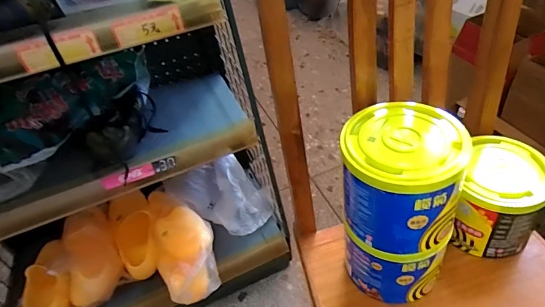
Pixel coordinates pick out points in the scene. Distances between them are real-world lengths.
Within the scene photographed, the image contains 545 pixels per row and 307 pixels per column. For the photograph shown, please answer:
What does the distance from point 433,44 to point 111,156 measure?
1.800ft

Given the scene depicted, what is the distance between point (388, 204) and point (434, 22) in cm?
22.6

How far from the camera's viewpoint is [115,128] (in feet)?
2.293

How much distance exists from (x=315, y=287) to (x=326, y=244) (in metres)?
0.070

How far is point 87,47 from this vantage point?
55.9cm

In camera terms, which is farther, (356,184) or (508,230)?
(508,230)

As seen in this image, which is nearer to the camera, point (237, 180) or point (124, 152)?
point (124, 152)

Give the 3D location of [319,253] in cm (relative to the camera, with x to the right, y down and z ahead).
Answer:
(7.3, 15.1, 57.7)

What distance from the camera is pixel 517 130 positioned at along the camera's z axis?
0.956 m

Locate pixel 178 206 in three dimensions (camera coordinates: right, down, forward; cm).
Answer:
(-21.0, 12.0, 90.4)

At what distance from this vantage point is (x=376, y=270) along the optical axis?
46.2 centimetres

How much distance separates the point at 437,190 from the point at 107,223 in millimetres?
788

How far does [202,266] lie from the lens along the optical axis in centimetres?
80.5

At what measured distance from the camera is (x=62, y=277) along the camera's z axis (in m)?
0.860

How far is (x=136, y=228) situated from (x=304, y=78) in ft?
3.432

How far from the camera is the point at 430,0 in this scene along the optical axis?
0.423 metres

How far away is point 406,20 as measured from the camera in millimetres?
427

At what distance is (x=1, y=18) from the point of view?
0.534 metres

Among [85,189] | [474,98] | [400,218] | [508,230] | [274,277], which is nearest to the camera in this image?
[400,218]

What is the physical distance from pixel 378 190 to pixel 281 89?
162mm

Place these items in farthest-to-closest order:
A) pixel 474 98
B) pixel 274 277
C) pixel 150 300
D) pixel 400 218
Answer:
pixel 274 277, pixel 150 300, pixel 474 98, pixel 400 218

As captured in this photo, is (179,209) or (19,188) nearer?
(19,188)

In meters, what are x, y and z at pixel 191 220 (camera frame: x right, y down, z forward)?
(-0.172, 0.146, 0.863)
